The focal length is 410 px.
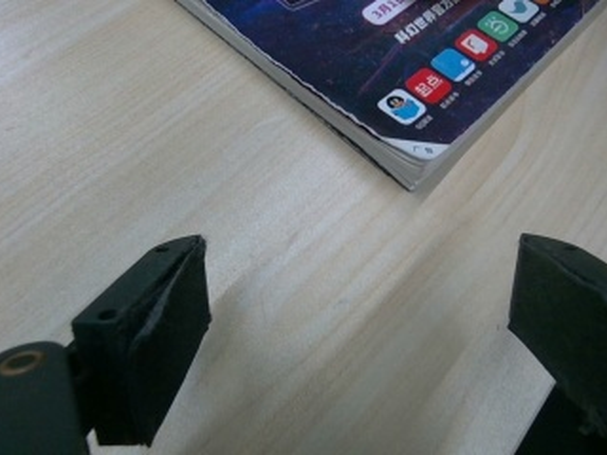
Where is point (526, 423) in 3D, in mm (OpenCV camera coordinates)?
(59, 52, 105)

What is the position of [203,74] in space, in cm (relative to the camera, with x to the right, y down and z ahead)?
(-3.5, -5.4, 14.7)

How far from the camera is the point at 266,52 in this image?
0.462 feet

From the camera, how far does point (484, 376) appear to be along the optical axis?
0.109 m

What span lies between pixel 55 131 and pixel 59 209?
0.029 metres

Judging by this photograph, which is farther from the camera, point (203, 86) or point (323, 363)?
point (203, 86)

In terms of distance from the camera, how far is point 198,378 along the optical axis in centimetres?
10.9

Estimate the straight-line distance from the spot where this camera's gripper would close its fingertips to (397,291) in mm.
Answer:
16

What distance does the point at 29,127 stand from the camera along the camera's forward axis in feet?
0.449

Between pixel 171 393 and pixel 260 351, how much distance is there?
0.122 feet

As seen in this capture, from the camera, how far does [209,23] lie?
0.499ft

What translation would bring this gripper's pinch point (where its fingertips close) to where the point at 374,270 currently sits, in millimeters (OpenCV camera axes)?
(5, 5, 8)

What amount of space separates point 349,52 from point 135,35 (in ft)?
0.258

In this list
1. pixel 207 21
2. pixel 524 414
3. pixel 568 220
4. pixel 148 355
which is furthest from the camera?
pixel 207 21

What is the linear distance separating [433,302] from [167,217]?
0.270ft

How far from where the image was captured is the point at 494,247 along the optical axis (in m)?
0.124

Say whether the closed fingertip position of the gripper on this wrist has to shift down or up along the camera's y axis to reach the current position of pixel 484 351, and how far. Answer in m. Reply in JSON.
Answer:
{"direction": "down", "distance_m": 0.027}

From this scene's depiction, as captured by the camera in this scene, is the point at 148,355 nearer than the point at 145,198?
Yes

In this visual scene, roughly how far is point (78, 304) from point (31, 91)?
0.078 meters

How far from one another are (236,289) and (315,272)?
0.023 m

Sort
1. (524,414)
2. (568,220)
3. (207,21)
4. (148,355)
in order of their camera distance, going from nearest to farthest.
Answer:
1. (148,355)
2. (524,414)
3. (568,220)
4. (207,21)

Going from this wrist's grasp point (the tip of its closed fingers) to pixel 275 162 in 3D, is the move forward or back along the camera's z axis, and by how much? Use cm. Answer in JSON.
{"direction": "forward", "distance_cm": 2.1}

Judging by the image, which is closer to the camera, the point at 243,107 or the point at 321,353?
the point at 321,353

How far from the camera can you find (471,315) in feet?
0.379

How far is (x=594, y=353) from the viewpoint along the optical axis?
64mm

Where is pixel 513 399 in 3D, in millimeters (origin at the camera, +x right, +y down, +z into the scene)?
(57, 46, 107)

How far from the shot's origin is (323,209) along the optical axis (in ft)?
0.418
